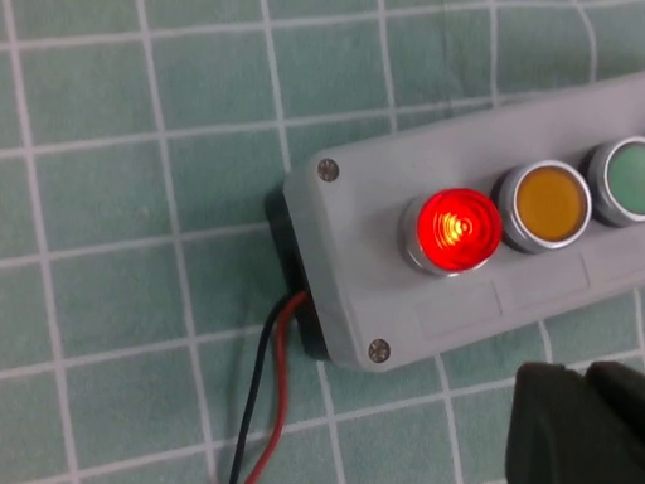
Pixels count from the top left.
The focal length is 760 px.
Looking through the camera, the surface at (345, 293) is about 0.231 m away.
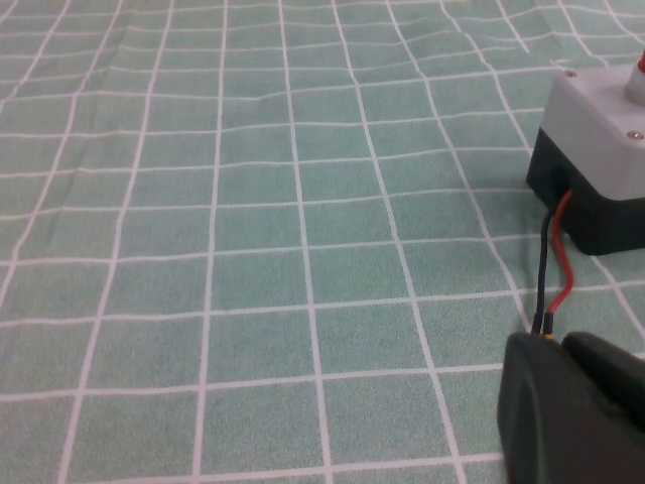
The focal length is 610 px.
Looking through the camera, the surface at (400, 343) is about 0.267 m away.
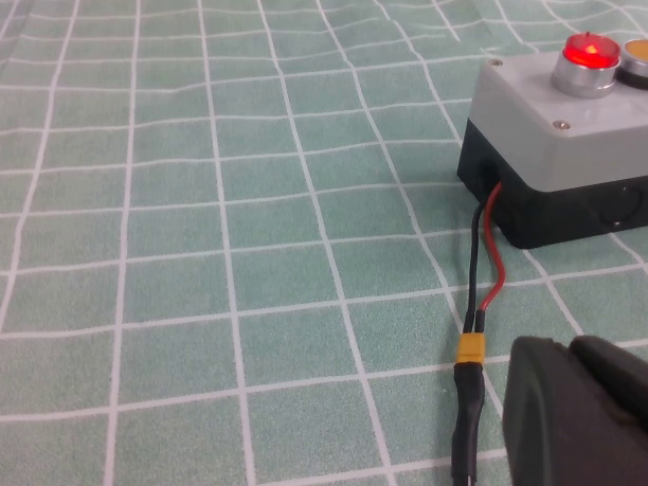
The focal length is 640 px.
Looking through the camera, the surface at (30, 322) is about 0.270 m away.
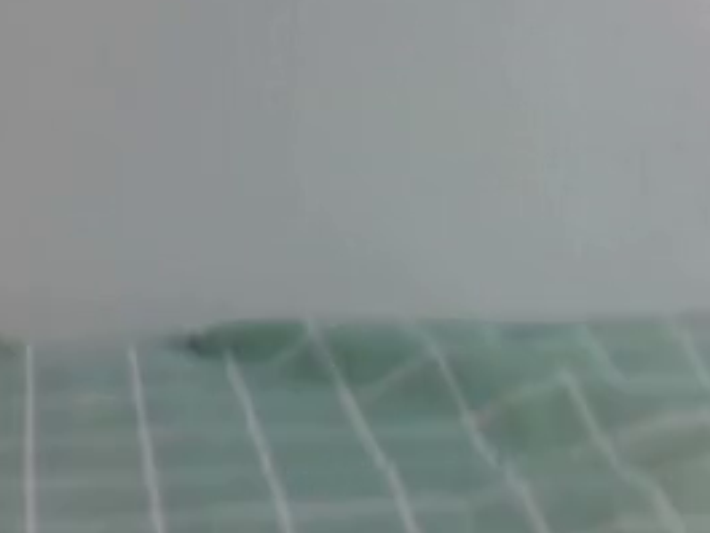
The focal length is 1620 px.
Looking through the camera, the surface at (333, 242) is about 0.801 m away.
